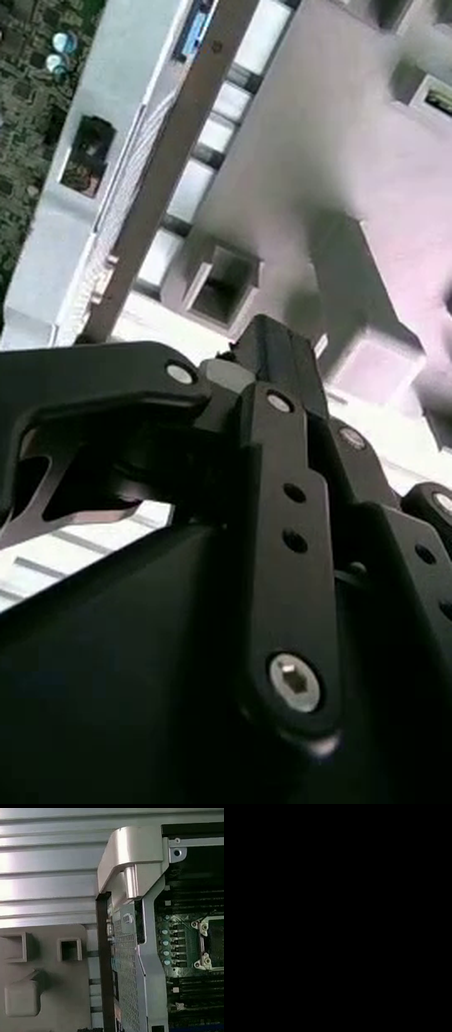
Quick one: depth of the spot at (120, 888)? It's 0.305 m away.
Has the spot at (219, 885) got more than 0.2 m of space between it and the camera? Yes.
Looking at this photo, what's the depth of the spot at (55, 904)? Its depth is about 0.364 m.
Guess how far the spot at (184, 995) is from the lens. Close to 0.358 m.
